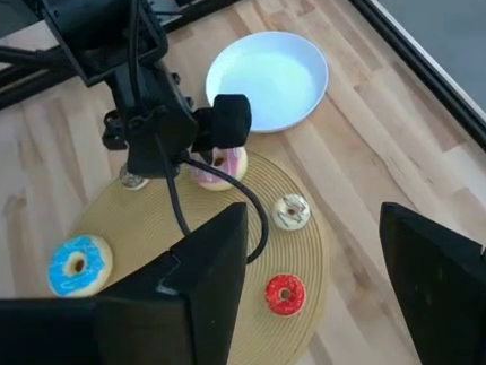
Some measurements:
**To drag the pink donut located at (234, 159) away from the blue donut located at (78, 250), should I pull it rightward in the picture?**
Yes

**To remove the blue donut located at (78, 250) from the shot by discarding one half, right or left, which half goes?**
Left

